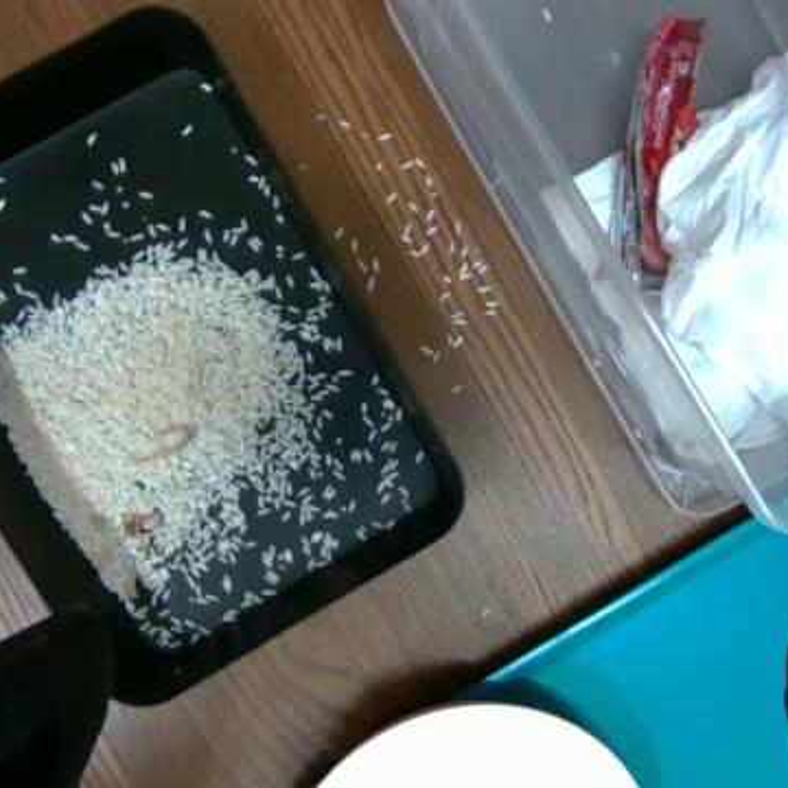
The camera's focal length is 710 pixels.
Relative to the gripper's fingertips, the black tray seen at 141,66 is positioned 5.9 inches to the left, 2.6 inches up and 11.9 inches forward.
